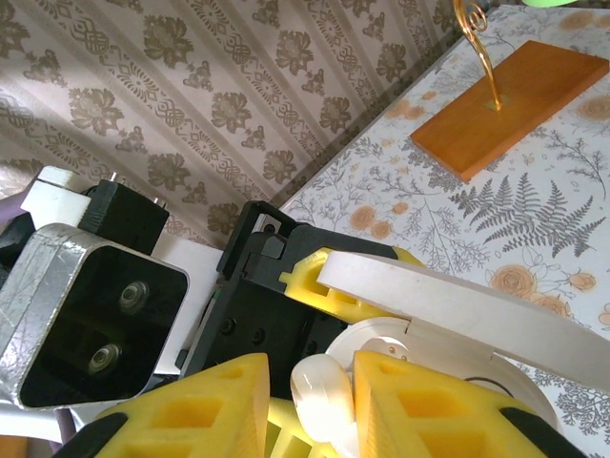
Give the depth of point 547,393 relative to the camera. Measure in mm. 308 mm
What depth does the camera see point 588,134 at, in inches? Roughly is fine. 16 in
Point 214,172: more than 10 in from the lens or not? yep
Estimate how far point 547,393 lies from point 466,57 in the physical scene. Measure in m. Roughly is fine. 0.51 m
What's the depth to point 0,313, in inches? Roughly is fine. 3 in
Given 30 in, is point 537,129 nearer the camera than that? yep
